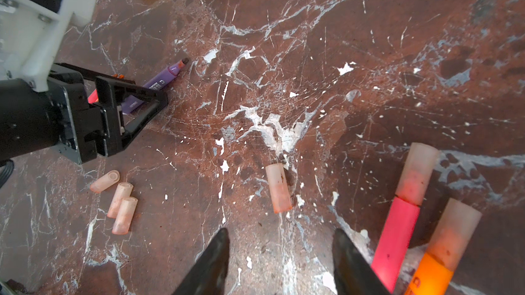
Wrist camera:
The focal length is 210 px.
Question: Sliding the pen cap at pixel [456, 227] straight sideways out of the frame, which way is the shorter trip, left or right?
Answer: right

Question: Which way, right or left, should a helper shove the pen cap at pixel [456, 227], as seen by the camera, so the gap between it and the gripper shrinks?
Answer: left

